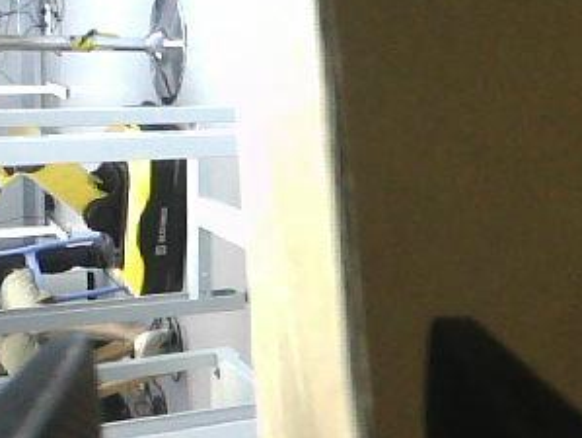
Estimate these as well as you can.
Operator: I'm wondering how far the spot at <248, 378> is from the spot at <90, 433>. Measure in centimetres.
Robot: 257.3 centimetres.
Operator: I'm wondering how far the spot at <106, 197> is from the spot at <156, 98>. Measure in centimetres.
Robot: 43.6 centimetres.
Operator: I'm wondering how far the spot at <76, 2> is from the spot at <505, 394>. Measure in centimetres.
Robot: 509.2 centimetres.
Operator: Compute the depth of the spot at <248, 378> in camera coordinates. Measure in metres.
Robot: 2.655 metres.
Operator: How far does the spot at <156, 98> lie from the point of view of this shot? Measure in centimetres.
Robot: 368.9 centimetres.
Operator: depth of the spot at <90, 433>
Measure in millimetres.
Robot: 115 millimetres.
